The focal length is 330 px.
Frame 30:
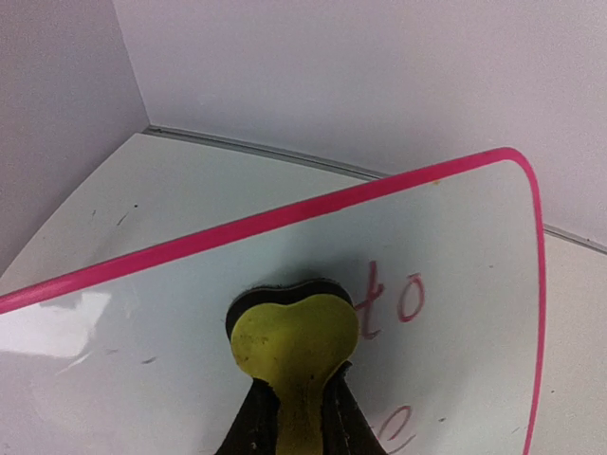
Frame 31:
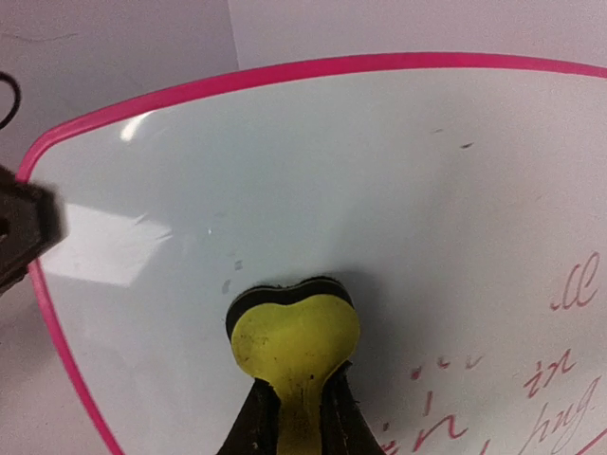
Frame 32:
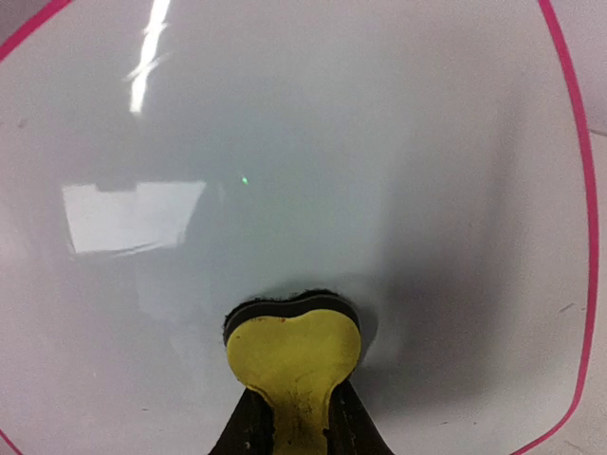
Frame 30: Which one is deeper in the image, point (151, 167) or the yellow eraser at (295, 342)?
point (151, 167)
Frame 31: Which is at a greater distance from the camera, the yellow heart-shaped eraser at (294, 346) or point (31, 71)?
point (31, 71)
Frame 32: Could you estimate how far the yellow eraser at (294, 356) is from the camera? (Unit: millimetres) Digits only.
82
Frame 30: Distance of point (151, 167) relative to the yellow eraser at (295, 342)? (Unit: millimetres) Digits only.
501
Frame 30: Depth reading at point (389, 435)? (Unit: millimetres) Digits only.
110
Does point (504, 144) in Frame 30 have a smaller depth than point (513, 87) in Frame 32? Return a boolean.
False
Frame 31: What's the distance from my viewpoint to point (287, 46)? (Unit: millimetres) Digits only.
553
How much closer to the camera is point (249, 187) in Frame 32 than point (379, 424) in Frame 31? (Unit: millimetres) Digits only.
31
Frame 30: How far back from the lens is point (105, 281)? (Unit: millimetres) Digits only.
99
